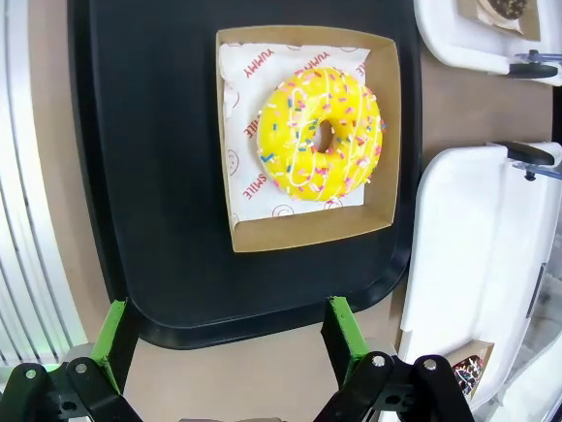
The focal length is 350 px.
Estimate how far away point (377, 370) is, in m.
0.096
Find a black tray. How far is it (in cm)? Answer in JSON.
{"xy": [147, 15], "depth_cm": 21.0}
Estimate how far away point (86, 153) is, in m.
0.213
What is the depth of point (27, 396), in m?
0.076
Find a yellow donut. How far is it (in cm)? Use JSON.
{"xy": [322, 94], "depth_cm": 22.0}
